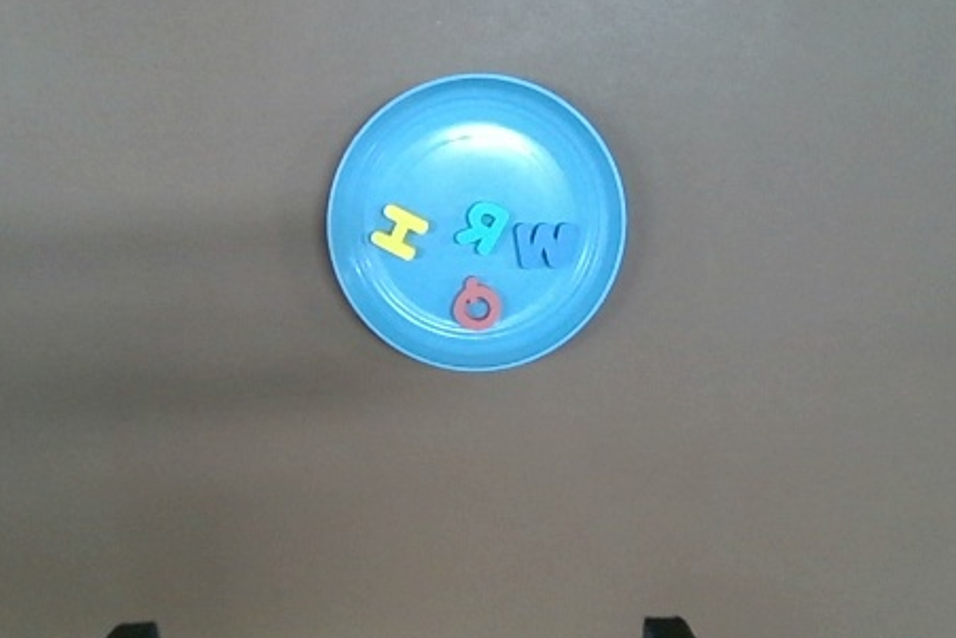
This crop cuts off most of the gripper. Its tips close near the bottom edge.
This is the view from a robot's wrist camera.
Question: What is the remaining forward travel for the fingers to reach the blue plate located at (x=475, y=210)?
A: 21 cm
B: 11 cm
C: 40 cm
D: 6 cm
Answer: C

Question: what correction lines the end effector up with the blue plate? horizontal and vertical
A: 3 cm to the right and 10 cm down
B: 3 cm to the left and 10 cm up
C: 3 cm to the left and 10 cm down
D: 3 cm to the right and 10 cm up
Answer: D

